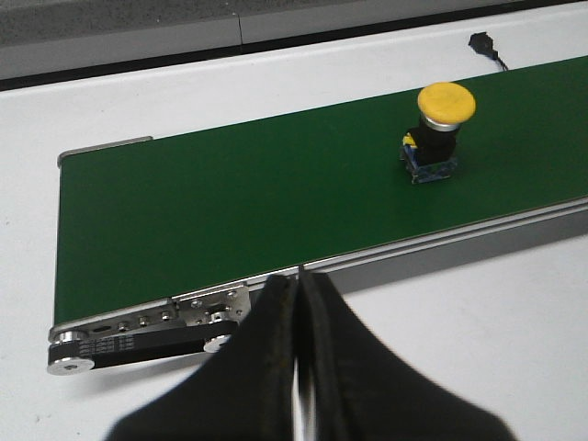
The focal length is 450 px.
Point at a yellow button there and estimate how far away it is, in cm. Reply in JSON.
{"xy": [447, 103], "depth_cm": 30.9}
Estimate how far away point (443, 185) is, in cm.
35.8
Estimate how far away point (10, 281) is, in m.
0.39
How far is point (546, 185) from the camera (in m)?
0.35
